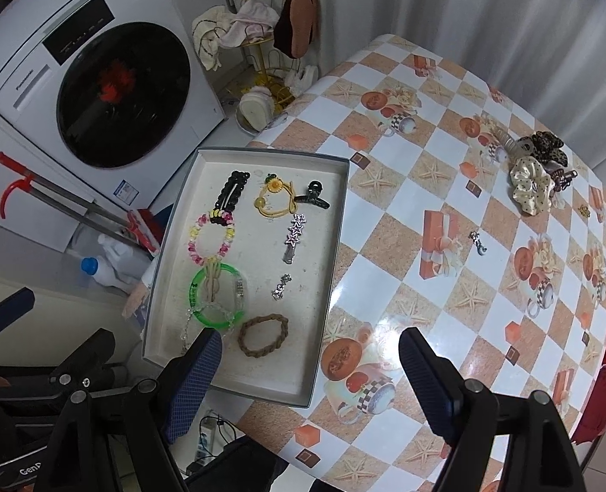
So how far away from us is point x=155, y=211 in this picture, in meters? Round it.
1.00 meters
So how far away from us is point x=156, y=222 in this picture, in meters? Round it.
0.91 meters
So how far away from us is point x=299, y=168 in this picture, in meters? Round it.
0.35 meters
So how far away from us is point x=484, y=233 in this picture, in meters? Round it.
0.31 meters
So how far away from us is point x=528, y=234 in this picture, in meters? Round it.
0.30 meters
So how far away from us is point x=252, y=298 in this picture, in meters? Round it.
0.30 meters
